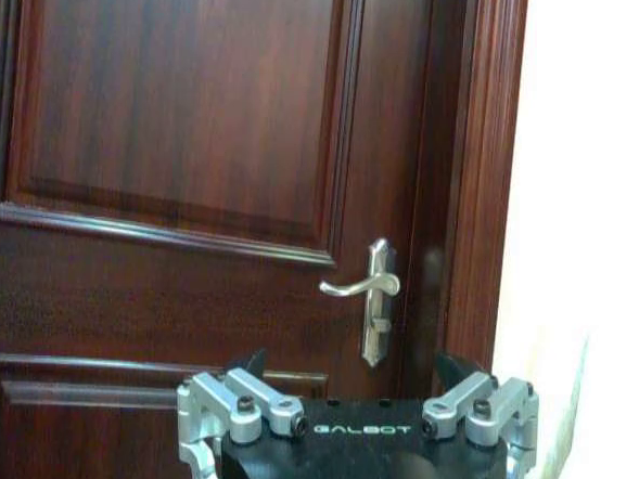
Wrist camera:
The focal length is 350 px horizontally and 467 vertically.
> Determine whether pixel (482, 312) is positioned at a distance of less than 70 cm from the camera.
Yes
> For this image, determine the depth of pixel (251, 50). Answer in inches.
20.0 in
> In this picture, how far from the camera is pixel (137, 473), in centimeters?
49.6 cm
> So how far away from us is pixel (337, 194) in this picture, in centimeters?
53.9 cm
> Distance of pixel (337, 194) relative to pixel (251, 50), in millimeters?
200 mm
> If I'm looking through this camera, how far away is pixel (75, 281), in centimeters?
47.3 cm
